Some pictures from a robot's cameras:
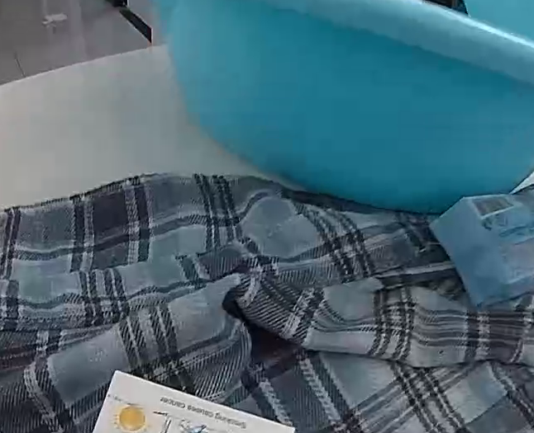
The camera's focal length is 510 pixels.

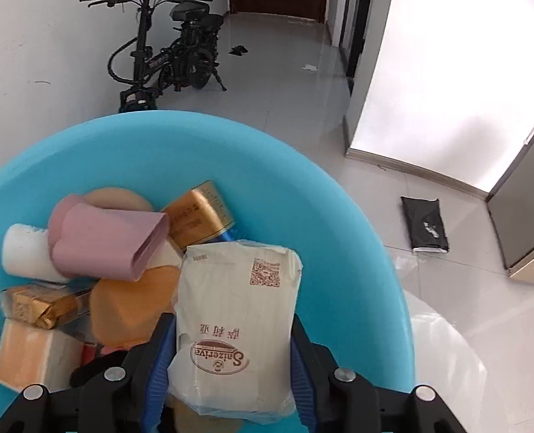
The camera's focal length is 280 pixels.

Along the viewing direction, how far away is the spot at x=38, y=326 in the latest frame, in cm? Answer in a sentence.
Looking through the camera, the spot at x=38, y=326 in the latest frame is about 12.6 cm away.
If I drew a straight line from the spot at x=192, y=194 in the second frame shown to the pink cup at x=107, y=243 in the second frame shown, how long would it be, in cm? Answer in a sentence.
In the real scene, the spot at x=192, y=194 in the second frame shown and the pink cup at x=107, y=243 in the second frame shown are separated by 6.0 cm, point to point.
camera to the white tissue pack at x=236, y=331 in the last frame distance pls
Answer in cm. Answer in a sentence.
The camera sees the white tissue pack at x=236, y=331 in the last frame at a depth of 10.4 cm.
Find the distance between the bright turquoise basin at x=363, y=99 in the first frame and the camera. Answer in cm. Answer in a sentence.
From the lens, the bright turquoise basin at x=363, y=99 in the first frame is about 18.8 cm away.
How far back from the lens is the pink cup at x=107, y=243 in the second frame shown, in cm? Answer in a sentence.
The image puts the pink cup at x=107, y=243 in the second frame shown at a depth of 14.3 cm.
